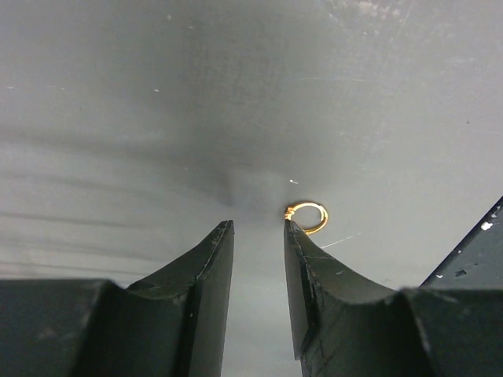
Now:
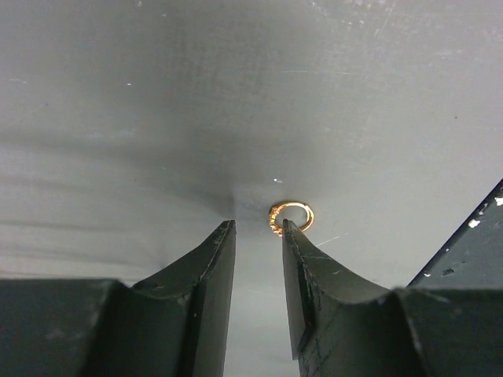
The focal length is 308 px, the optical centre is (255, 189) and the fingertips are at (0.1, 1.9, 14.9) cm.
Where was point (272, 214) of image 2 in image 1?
[288, 214]
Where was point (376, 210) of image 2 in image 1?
[389, 211]
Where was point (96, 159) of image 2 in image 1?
[122, 159]
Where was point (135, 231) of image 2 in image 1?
[157, 227]
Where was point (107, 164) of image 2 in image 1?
[132, 164]
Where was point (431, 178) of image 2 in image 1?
[443, 181]
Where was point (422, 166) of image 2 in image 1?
[434, 169]
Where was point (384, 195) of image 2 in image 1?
[397, 197]
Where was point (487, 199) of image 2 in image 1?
[500, 202]
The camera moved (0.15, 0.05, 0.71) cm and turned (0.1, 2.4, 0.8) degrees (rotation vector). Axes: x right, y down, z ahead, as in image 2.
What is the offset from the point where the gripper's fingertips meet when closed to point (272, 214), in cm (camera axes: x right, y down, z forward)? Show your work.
Same point in image 1: (288, 214)
Lens distortion: small
Corrected for the turn = (288, 214) rotated by (-0.1, -2.4, -0.8) degrees = (275, 214)
Disparity in x = 275 - 272 = 3 px, too small to triangulate
Estimated depth ≈ 15.3 cm
Right of the camera = (x - centre x) · depth / focal length = (272 - 255) · 15.3 / 308 = 0.8 cm
Down from the camera = (y - centre y) · depth / focal length = (214 - 189) · 15.3 / 308 = 1.2 cm
Offset = (right, down, depth) - fingertips = (0.8, 1.2, 15.3) - (0.1, 1.9, 14.9) = (0.7, -0.7, 0.4) cm
If I closed now, would that point be between the fingertips? maybe
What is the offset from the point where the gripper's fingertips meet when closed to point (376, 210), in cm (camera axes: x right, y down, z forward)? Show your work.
Same point in image 1: (389, 211)
Lens distortion: small
Corrected for the turn = (389, 211) rotated by (-0.1, -2.4, -0.8) degrees = (374, 209)
Disparity in x = 374 - 376 = -2 px, too small to triangulate
Estimated depth ≈ 15.4 cm
Right of the camera = (x - centre x) · depth / focal length = (376 - 255) · 15.4 / 308 = 6.1 cm
Down from the camera = (y - centre y) · depth / focal length = (210 - 189) · 15.4 / 308 = 1.1 cm
Offset = (right, down, depth) - fingertips = (6.1, 1.1, 15.4) - (0.1, 1.9, 14.9) = (6.0, -0.8, 0.5) cm
If I closed now, would that point be between the fingertips? no
